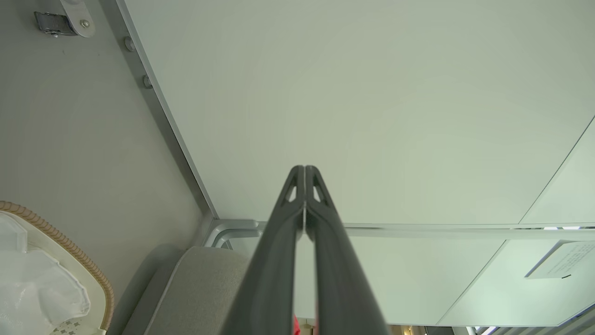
Checking the point at (517,127) against the point at (239,204), the one with less depth is the point at (517,127).
Measured from the camera, the point at (236,239) sits behind the point at (499,140) by 15 inches.
The distance of the point at (517,127) from the point at (368,49) is about 17 inches.
The direct distance between the point at (78,169) and the point at (239,204) works out to 19 inches.
From where the picture was taken, the point at (371,19) is about 18 inches away.
